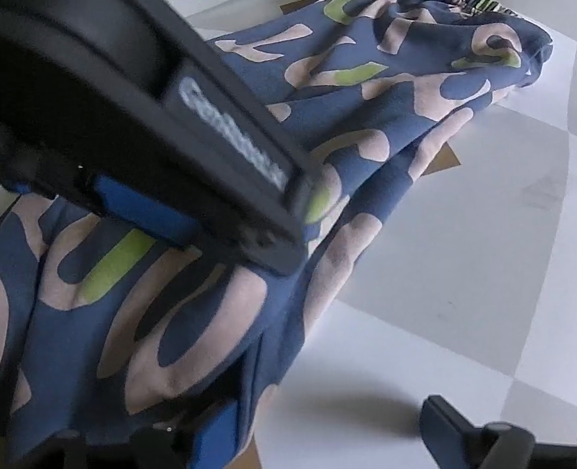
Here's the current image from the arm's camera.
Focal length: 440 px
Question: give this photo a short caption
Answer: gripper over patterned fabric

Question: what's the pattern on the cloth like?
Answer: it has rounded, curvy pale pink shapes with some lime green bits on a dark blue background.

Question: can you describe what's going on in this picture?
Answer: a crumpled piece of patterned fabric is lying on a pale surface marked with white and grey squares. a dark, blurry part of the gripper covers much of the upper left, and more dark gripper parts show along the bottom edge.

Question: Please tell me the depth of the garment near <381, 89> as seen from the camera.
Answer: about 8.7 inches

